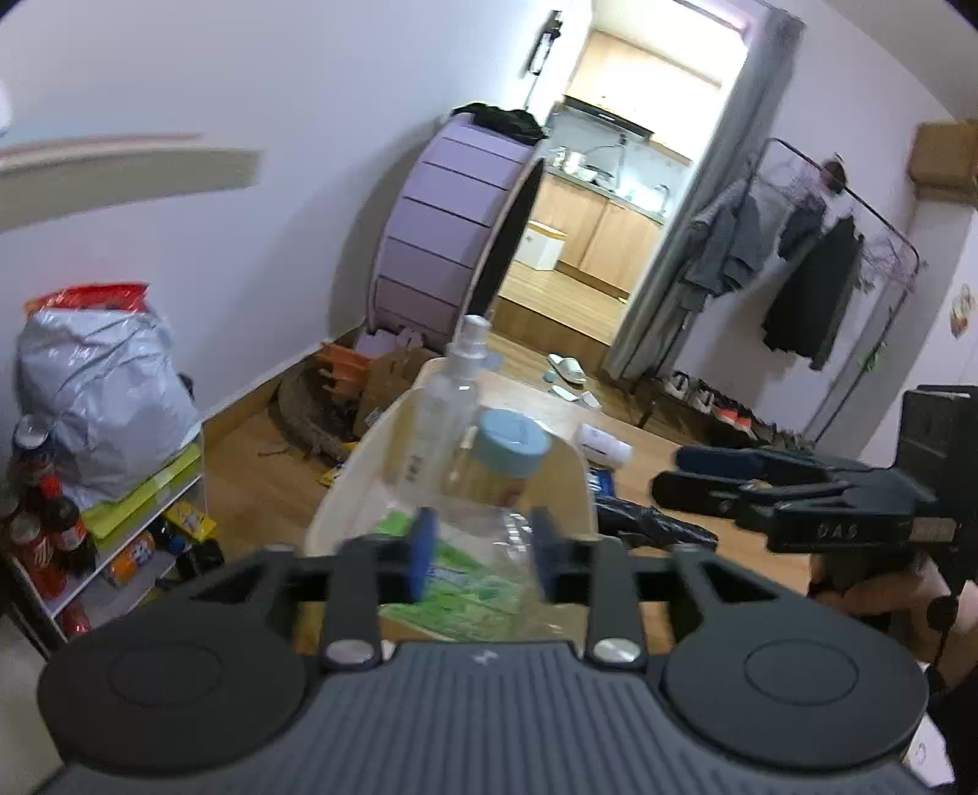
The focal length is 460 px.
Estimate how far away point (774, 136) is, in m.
1.550
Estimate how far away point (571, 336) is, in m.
2.241
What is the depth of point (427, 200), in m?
1.063
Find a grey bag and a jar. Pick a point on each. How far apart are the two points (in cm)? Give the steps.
Grey bag: pixel (96, 371), depth: about 40.7 cm
Jar: pixel (511, 445), depth: about 27.9 cm
Offset across the image: about 49.7 cm
Depth offset = 40.7 - 27.9 = 12.8 cm
Straight-line distance = sqrt(offset across the image^2 + depth offset^2) = sqrt(49.7^2 + 12.8^2) = 51.3 cm
